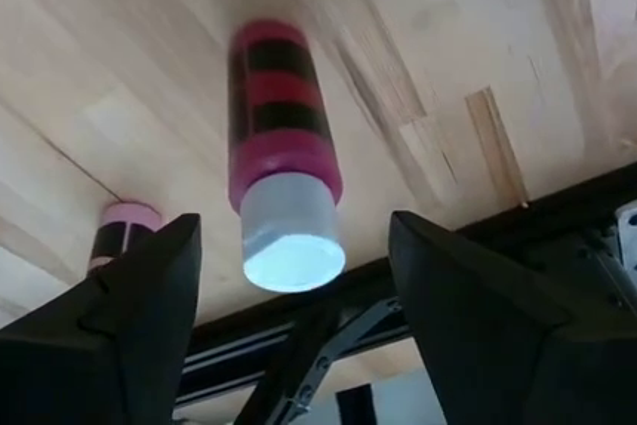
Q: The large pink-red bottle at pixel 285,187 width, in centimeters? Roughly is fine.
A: 3
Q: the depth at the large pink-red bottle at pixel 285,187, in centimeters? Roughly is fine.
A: 13
